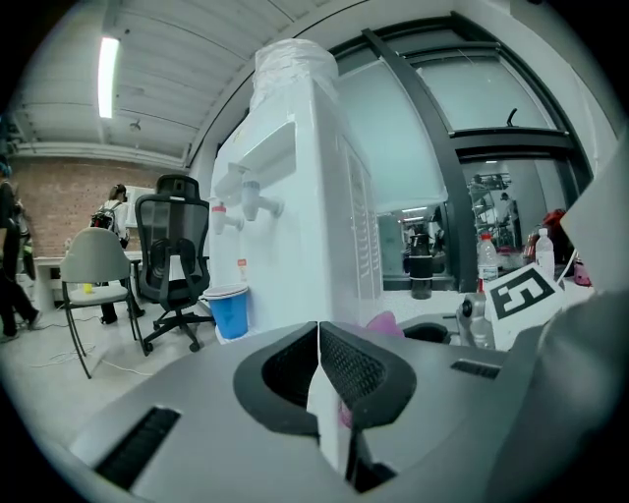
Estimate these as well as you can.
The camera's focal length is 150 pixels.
<question>the depth at point (x=195, y=317)? Don't use digits.</question>
<answer>ninety-three centimetres</answer>
<question>the depth at point (x=305, y=345)? Don't use digits.</question>
<answer>nine centimetres</answer>
<question>Roughly how far is point (x=305, y=345) from point (x=353, y=231) in the actual scene? Don't use digits.</question>
<answer>fourteen centimetres</answer>
<question>Please report the distance between the lens and point (x=255, y=120). Don't use digits.</question>
<answer>eighteen centimetres</answer>
<question>What distance is point (x=371, y=205) from the camera at? Don't use digits.</question>
<answer>twenty-nine centimetres</answer>
